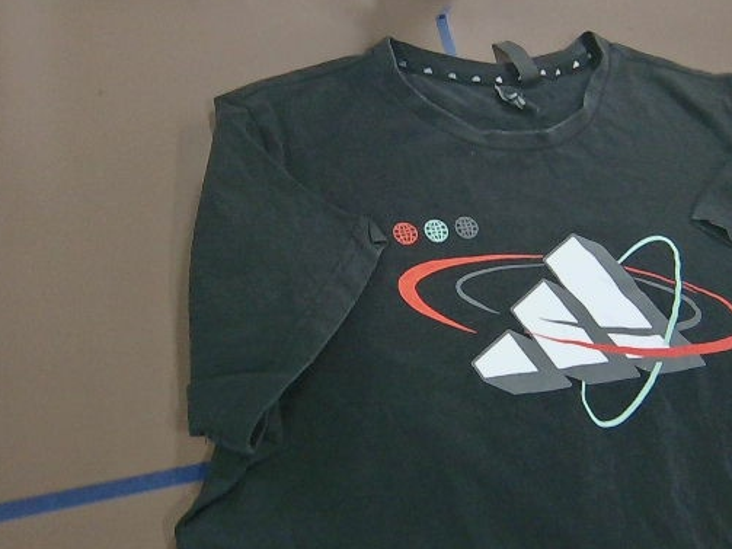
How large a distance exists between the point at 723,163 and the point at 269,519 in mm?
459

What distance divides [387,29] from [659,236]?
278 millimetres

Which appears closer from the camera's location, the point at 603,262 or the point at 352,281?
the point at 352,281

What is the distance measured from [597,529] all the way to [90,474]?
292 mm

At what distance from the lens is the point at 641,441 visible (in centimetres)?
42.6

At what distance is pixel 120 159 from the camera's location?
47.2 cm

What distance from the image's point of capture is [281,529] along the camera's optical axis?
36.9 cm

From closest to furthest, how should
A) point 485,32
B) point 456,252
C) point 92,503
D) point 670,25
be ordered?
1. point 92,503
2. point 456,252
3. point 485,32
4. point 670,25

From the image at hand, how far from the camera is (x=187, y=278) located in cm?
44.0

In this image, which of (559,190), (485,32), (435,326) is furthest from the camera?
(485,32)

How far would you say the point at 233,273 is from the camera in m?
0.436

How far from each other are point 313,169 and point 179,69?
0.436 feet

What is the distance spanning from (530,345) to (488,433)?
0.069 meters

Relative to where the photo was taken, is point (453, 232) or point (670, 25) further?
point (670, 25)

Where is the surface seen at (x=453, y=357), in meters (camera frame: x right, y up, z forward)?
(0.056, -0.053, 0.429)

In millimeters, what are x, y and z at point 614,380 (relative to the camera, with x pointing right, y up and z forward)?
(165, -71, 444)

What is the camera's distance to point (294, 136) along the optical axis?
501 mm

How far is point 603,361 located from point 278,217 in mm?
240

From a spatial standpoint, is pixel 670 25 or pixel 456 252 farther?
pixel 670 25

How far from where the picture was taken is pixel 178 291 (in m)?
0.434

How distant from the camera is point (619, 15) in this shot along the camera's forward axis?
62.4 cm

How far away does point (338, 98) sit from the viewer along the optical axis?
1.726ft

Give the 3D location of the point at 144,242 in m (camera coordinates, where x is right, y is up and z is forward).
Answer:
(-0.144, 0.021, 0.447)
